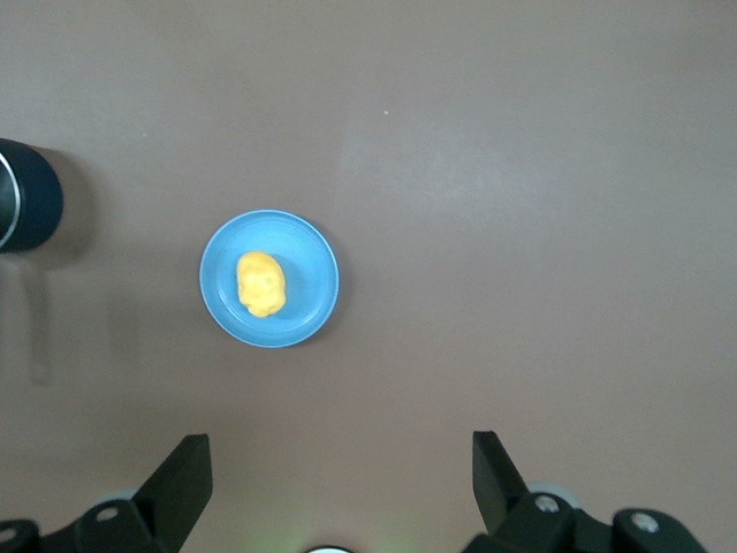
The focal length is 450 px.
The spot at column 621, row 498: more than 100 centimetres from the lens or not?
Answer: no
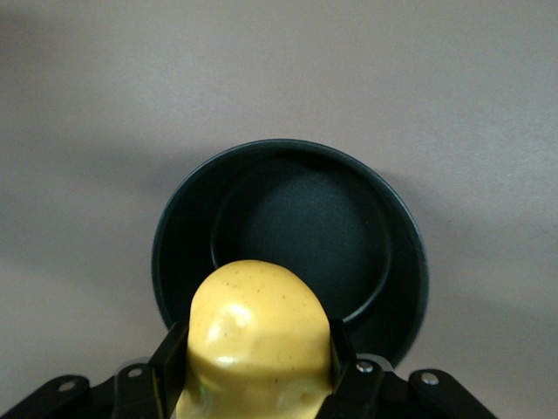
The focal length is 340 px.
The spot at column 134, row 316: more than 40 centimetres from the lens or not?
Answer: no
